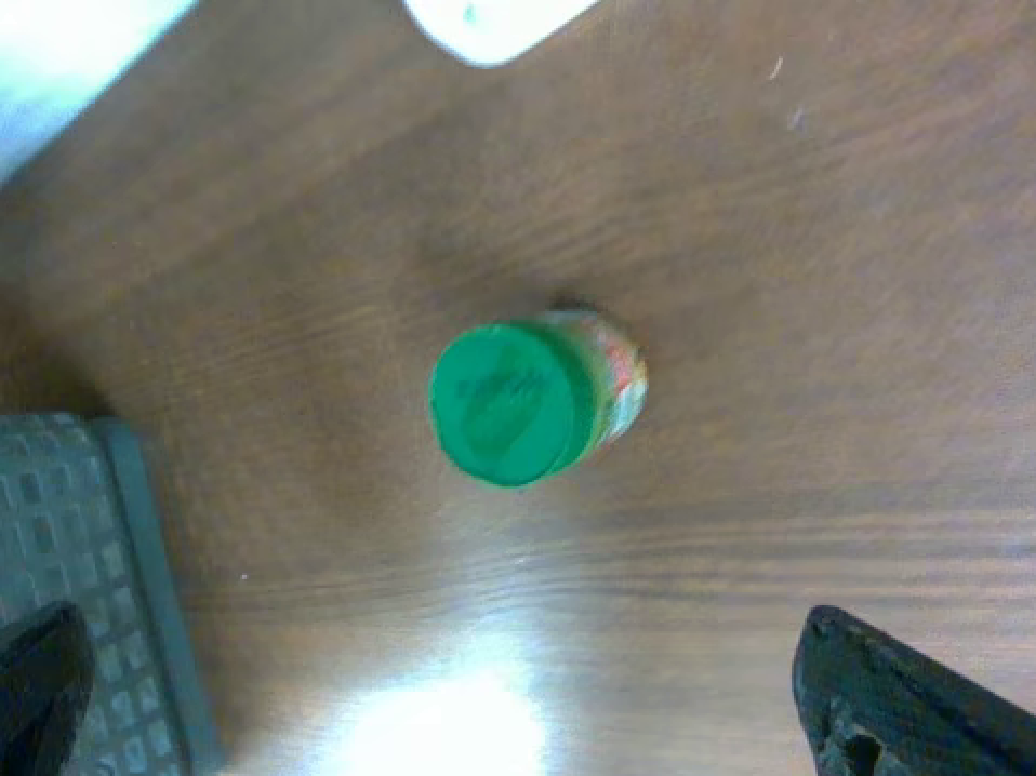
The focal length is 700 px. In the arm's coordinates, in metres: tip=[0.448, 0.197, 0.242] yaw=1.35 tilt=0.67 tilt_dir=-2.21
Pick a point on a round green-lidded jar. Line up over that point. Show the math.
Round green-lidded jar: pixel (539, 379)
Spot straight below the gripper: (783, 391)
Offset right in the picture ≈ -0.070 m
Offset up in the picture ≈ 0.009 m
Picture right, in the arm's axes = (cos(yaw), sin(yaw)) = (cos(1.35), sin(1.35)) = (0.219, 0.976)
Picture up, in the arm's axes = (-sin(yaw), cos(yaw)) = (-0.976, 0.219)
Move = offset right · picture right + offset up · picture up = -0.070 · (0.219, 0.976) + 0.009 · (-0.976, 0.219) = (-0.024, -0.066) m
Target = tip + move = (0.448, 0.197) + (-0.024, -0.066) = (0.424, 0.131) m
Length of the move = √((-0.024)² + (-0.066)²) = 0.070 m
Lined up before the move (within 0.02 m)? 0.070 ≥ 0.02, so no
